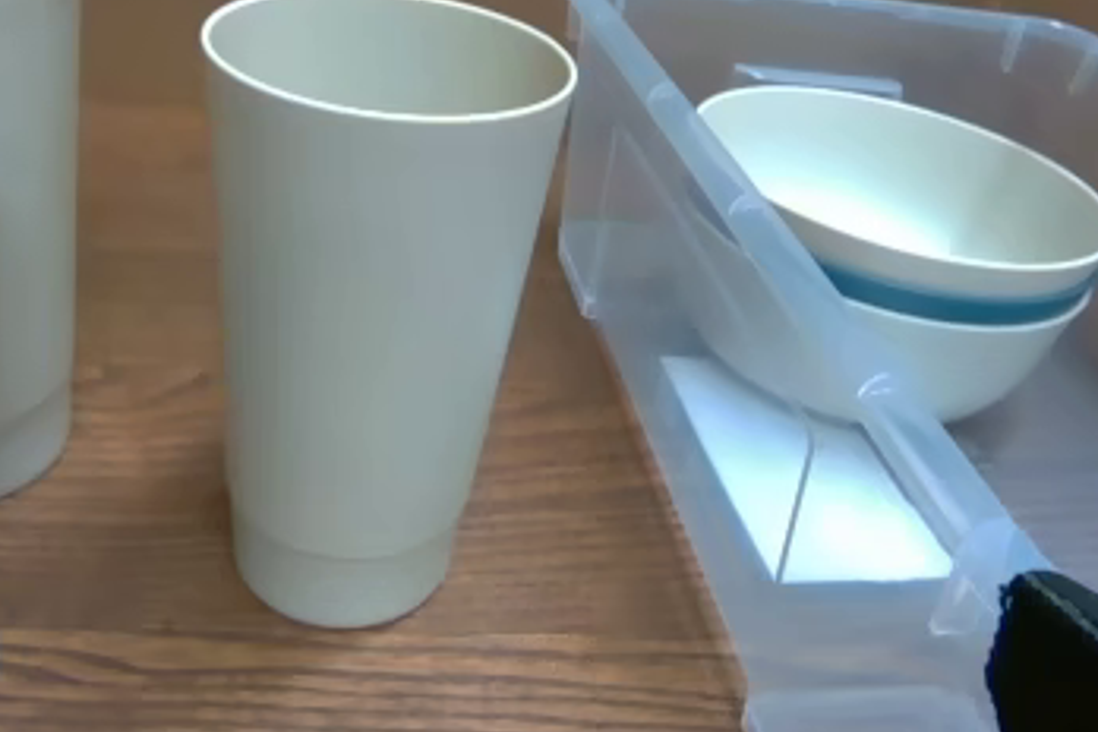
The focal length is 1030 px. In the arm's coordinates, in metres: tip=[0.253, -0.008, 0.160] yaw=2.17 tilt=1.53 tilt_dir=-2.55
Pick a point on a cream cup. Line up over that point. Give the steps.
Cream cup: at (380, 288)
Going straight down, the gripper lands: below the image
Offset right in the image ≈ -0.019 m
Offset up in the image ≈ 0.132 m
Image right, in the arm's axes = (cos(yaw), sin(yaw)) = (cos(2.17), sin(2.17)) = (-0.564, 0.826)
Image up, in the arm's axes = (-sin(yaw), cos(yaw)) = (-0.826, -0.564)
Move = offset right × image right + offset up × image up = -0.019 × (-0.564, 0.826) + 0.132 × (-0.826, -0.564) = (-0.098, -0.090) m
Goal = tip + move = (0.253, -0.008) + (-0.098, -0.090) = (0.155, -0.098) m
Distance to move = √((-0.098)² + (-0.090)²) = 0.133 m
Lined up to begin with (within 0.02 m)? 0.133 ≥ 0.02, so no
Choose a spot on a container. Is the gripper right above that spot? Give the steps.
Container: at (910, 446)
Going straight down, the gripper lands: below the image
Offset right in the image ≈ 0.088 m
Offset up in the image ≈ 0.088 m
Image right, in the arm's axes = (cos(yaw), sin(yaw)) = (cos(2.17), sin(2.17)) = (-0.564, 0.826)
Image up, in the arm's axes = (-sin(yaw), cos(yaw)) = (-0.826, -0.564)
Move = offset right × image right + offset up × image up = 0.088 × (-0.564, 0.826) + 0.088 × (-0.826, -0.564) = (-0.122, 0.023) m
Goal = tip + move = (0.253, -0.008) + (-0.122, 0.023) = (0.131, 0.015) m
Distance to move = √((-0.122)² + 0.023²) = 0.124 m
Lined up (within 0.02 m)? 0.124 ≥ 0.02, so no
